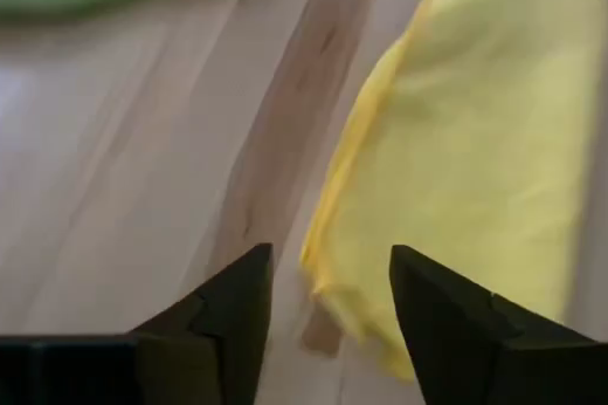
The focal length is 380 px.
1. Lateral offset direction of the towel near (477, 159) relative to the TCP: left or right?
right
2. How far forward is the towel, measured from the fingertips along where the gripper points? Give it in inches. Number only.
5.5
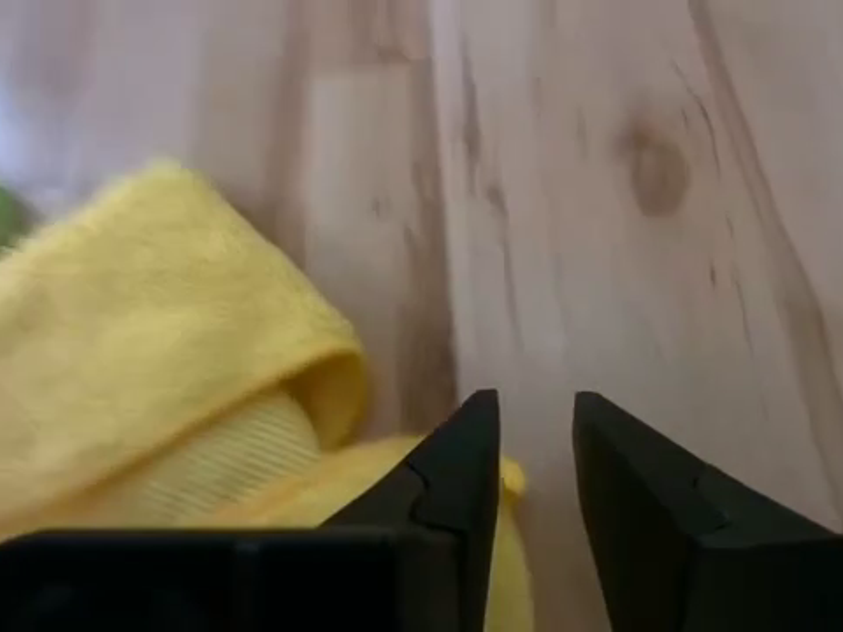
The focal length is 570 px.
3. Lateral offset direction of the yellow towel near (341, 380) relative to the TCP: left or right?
left
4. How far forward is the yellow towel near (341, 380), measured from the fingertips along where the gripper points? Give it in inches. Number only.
1.5
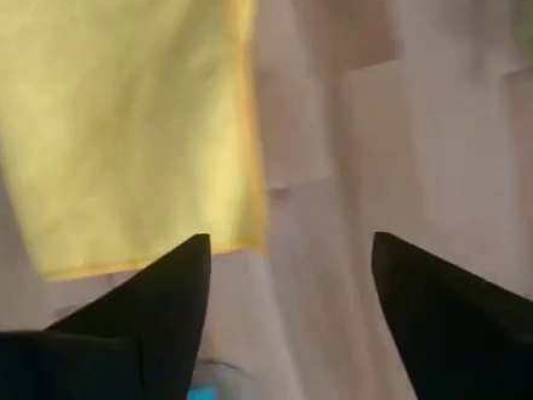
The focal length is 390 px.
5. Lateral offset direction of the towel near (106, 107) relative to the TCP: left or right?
left
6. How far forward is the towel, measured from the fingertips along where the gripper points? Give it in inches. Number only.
4.2
